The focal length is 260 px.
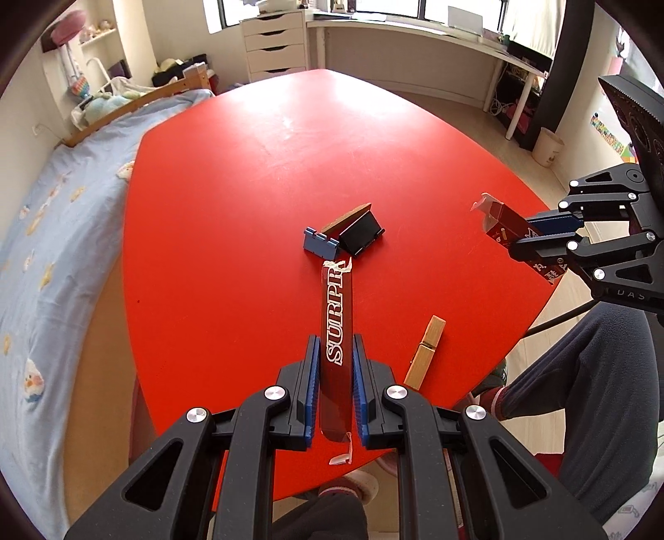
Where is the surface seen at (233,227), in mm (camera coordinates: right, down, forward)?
(-102, -55, 239)

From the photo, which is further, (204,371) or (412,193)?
(412,193)

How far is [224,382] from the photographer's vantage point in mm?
168

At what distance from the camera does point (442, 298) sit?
0.651ft

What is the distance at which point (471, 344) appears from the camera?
17.8 cm

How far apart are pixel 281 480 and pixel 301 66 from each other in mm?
1575

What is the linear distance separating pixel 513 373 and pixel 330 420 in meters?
0.752

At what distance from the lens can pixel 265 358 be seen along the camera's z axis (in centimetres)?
17.8

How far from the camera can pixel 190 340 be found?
18.3cm

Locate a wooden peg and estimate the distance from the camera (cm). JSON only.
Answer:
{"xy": [425, 353], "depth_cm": 16.8}

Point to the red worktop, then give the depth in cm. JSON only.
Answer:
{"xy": [249, 166], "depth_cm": 28.9}

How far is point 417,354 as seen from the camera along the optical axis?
16.7 cm

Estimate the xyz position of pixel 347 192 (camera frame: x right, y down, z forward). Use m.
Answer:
(0.013, -0.094, 0.258)

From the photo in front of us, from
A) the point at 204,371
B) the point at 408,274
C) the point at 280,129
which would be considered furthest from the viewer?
the point at 280,129

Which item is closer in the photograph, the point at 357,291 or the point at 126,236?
the point at 357,291

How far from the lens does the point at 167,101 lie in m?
0.583

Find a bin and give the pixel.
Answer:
(548, 146)

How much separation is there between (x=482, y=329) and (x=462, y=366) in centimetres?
3.8

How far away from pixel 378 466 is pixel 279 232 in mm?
581

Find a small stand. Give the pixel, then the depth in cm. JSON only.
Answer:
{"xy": [345, 239], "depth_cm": 21.0}

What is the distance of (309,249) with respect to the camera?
22.0 centimetres
